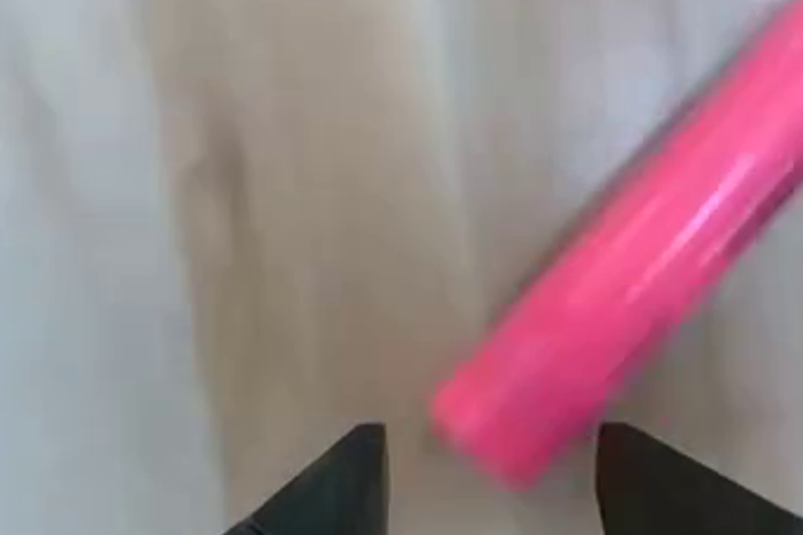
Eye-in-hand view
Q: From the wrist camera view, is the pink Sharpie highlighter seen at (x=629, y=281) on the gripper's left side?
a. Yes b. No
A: b.
